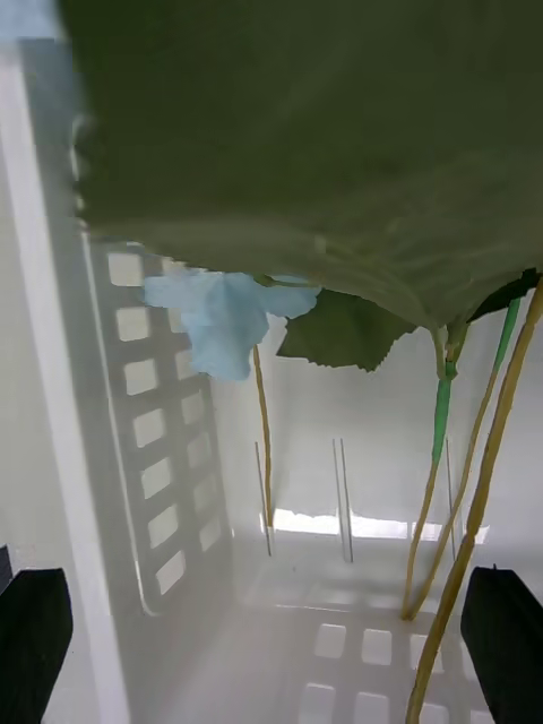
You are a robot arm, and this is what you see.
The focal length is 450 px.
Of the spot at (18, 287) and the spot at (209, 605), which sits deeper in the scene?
The spot at (18, 287)
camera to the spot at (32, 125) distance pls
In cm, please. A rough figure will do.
17 centimetres
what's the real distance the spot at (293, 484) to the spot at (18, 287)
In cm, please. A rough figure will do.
23 centimetres
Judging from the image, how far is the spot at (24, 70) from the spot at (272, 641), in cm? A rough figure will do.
30 centimetres
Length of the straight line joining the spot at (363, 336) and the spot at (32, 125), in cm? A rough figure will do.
15 centimetres
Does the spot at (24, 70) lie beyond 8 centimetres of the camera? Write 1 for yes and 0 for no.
1
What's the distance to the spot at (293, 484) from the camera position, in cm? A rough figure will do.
26 centimetres
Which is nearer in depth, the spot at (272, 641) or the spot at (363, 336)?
The spot at (363, 336)
